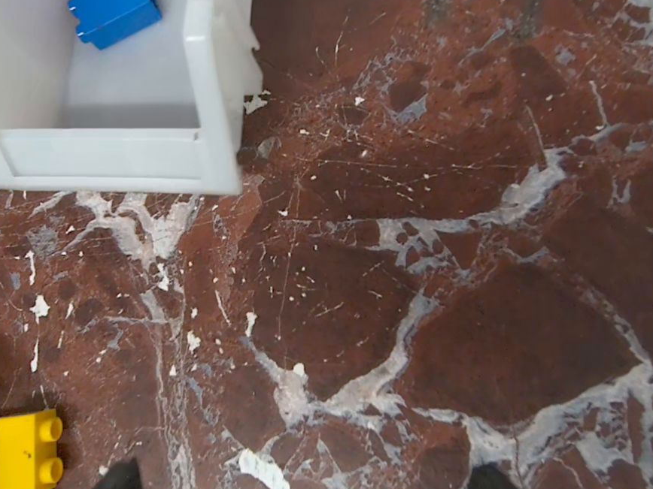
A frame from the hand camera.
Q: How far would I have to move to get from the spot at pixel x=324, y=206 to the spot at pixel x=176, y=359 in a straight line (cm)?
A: 9.5 centimeters.
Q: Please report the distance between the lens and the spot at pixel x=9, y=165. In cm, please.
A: 22.7 centimeters.
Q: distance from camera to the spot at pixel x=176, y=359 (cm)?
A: 23.6 centimeters.
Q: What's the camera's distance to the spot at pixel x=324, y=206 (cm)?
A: 23.6 centimeters.
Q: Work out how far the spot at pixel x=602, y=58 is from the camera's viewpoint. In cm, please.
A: 22.7 centimeters.
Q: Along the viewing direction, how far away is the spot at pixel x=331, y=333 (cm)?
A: 22.8 centimeters.
